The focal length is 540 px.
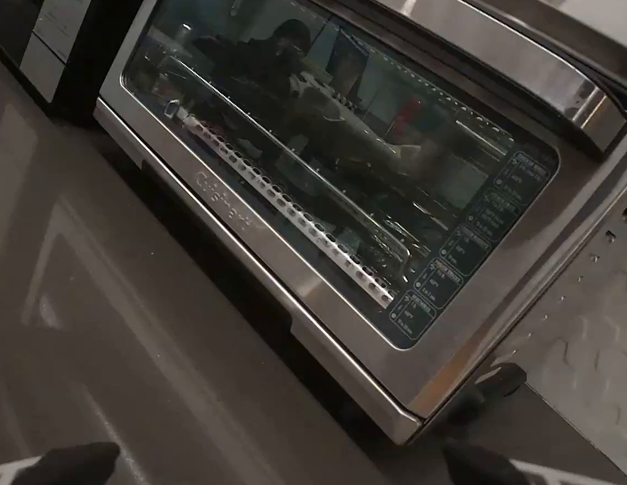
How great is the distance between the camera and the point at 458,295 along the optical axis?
11.18 inches

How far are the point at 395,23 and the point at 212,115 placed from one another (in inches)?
6.13

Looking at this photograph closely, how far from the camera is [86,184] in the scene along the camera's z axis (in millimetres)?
426

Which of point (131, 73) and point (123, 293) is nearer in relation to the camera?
point (123, 293)

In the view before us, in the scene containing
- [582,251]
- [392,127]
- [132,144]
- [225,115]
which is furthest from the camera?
[132,144]

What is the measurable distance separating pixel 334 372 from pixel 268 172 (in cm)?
13.8

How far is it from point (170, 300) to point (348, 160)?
0.147 meters

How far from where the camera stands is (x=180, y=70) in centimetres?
41.5

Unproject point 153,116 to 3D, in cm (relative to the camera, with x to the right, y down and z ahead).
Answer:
(-12.6, -10.2, 42.6)

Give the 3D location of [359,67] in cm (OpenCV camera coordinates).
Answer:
(2.7, -10.4, 32.5)

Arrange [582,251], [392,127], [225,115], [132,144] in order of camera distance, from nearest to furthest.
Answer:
[582,251], [392,127], [225,115], [132,144]

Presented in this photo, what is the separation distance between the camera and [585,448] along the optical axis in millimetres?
540

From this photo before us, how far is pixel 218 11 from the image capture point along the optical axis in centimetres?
39.5

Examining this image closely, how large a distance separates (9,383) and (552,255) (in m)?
0.263

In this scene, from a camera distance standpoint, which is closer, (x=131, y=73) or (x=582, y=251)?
(x=582, y=251)

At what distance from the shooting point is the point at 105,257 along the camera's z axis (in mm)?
350

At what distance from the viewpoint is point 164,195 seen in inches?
19.23

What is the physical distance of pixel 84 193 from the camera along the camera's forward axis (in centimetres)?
41.1

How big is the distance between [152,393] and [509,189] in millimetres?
209

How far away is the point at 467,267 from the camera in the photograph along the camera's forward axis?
0.281 meters

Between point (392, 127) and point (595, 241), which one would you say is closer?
point (595, 241)

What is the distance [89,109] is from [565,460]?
1.879ft

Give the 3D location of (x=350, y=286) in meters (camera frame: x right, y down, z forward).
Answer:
(0.023, 0.025, 0.317)
